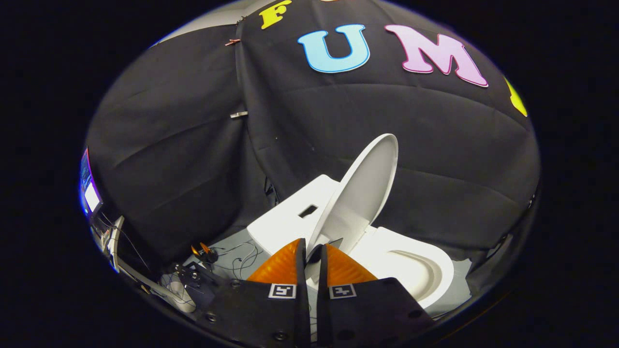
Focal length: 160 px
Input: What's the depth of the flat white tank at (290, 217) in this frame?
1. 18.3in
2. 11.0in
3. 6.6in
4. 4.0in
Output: 1. 18.3in
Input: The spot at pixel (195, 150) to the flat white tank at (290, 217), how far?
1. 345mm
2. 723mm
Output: 2. 723mm
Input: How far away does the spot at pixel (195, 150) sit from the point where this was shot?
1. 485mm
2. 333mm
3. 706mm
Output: 3. 706mm
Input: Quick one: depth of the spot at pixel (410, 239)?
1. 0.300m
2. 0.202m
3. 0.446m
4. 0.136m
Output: 3. 0.446m
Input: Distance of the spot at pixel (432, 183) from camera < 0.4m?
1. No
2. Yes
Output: 1. No
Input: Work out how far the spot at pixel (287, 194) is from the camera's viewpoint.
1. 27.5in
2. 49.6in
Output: 2. 49.6in
